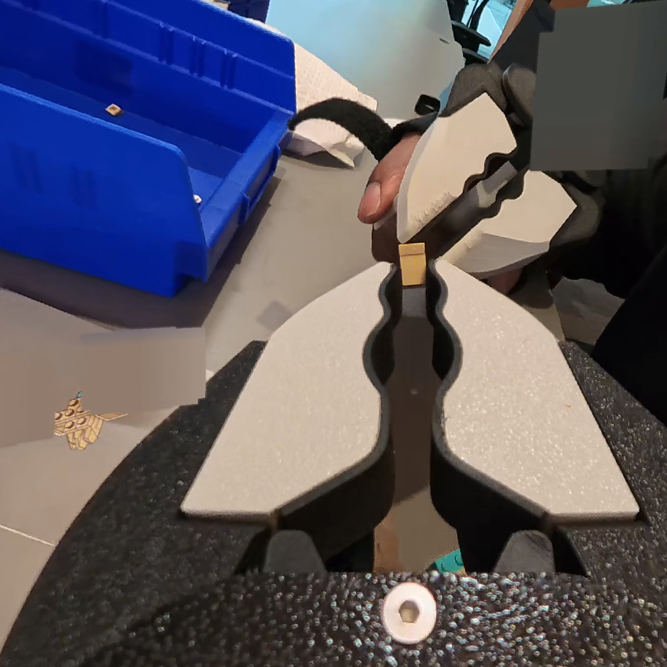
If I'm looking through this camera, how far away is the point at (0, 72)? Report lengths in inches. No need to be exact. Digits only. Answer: 15
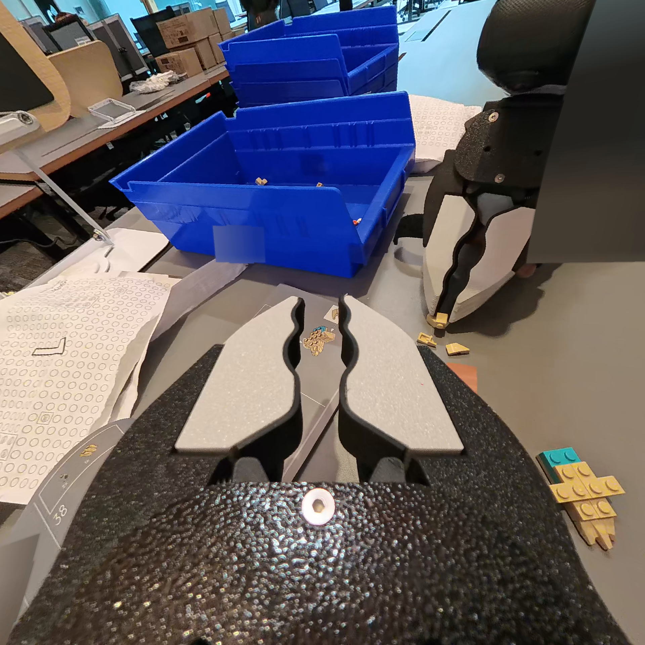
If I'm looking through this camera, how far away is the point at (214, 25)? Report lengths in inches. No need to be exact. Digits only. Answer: 77
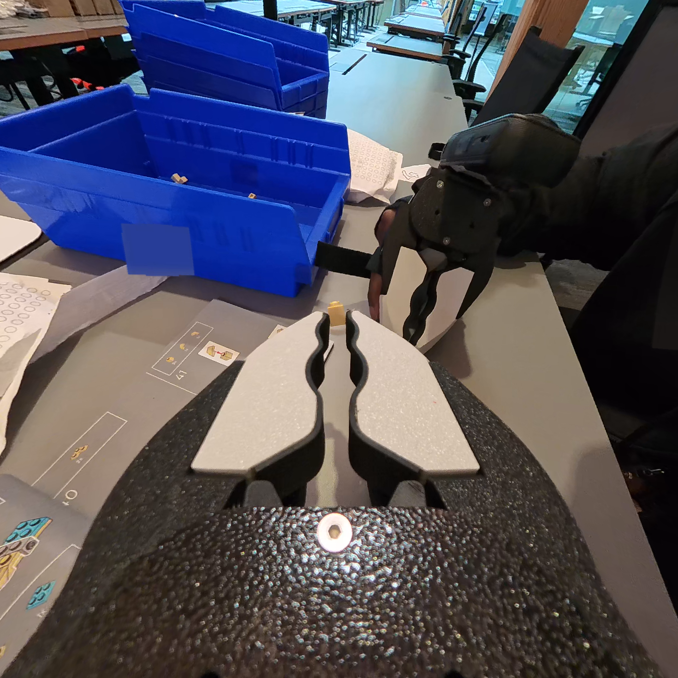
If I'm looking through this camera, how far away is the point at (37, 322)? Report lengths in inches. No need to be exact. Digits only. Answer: 9
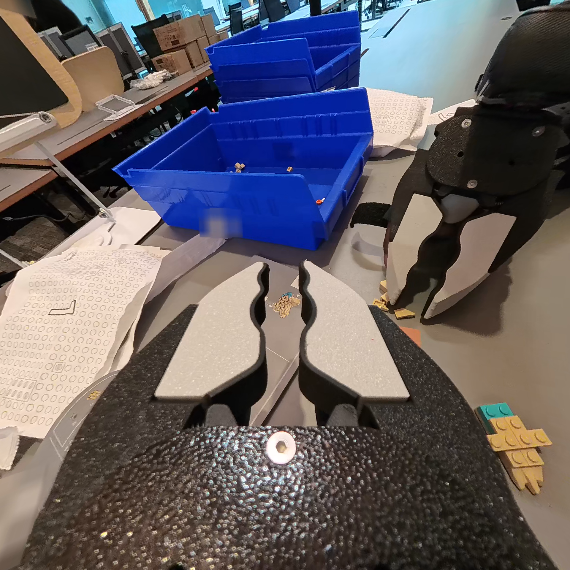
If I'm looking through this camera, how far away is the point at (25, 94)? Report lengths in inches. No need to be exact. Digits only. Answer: 13
